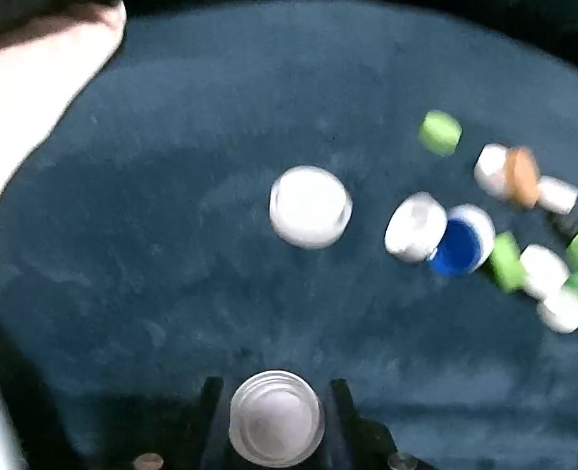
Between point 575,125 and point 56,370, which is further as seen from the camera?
point 575,125

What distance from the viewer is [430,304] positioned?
0.598 feet

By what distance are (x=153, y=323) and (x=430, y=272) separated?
13.8 centimetres

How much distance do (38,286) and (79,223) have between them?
1.62 inches

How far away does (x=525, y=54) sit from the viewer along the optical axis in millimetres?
409

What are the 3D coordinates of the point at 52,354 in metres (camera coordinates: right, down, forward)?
(-0.109, 0.051, 0.149)

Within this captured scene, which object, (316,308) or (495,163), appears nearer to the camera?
(316,308)

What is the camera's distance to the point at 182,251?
7.26 inches

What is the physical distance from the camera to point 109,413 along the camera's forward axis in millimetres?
139

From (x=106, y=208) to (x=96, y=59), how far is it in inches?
7.10

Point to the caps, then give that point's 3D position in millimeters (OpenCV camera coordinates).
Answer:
[546, 273], at (145, 16, 185)

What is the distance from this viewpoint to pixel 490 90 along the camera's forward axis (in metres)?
0.329

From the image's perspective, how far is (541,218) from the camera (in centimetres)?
23.6

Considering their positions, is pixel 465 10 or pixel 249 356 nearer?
pixel 249 356

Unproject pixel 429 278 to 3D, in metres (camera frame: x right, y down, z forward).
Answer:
(0.072, 0.021, 0.191)

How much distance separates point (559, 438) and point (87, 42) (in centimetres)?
47.1

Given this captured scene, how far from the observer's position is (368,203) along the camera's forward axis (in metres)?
0.218

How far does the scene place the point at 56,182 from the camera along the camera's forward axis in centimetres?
20.4
